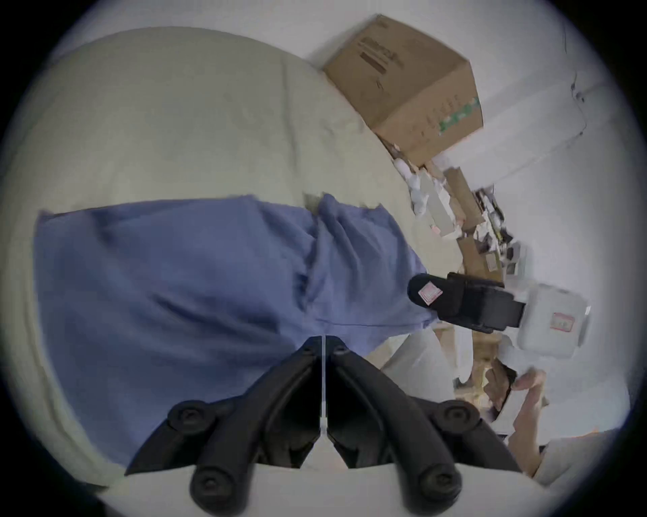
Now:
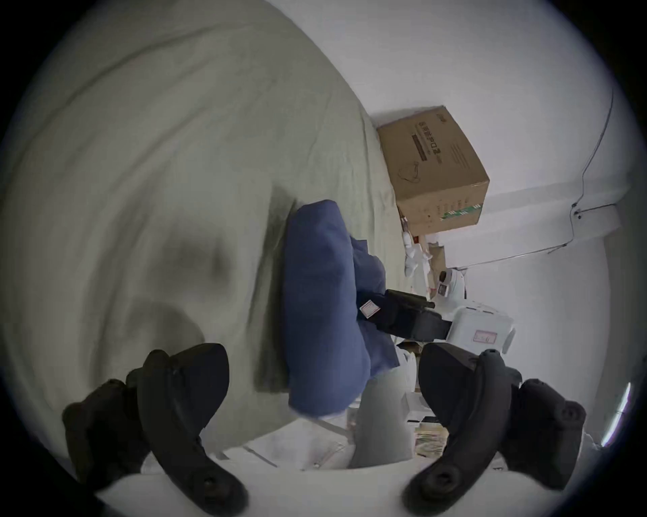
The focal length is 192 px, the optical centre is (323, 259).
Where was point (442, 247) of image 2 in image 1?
[458, 170]
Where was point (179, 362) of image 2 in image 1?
on the gripper
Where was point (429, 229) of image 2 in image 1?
[431, 150]
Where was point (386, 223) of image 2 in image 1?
[345, 152]
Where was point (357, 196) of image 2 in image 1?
[245, 133]
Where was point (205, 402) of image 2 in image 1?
on the gripper
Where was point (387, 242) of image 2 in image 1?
[351, 176]
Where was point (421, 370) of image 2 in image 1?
on the gripper
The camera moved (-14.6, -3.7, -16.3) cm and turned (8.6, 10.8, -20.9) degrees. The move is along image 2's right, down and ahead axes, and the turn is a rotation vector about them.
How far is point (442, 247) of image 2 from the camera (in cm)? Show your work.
Same point in image 1: (458, 170)
Lens distortion: too large to triangulate
Estimated depth ≈ 161.4 cm
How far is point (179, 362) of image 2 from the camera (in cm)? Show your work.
Same point in image 1: it moves with the camera, so can't triangulate
Estimated depth ≈ 5.2 cm
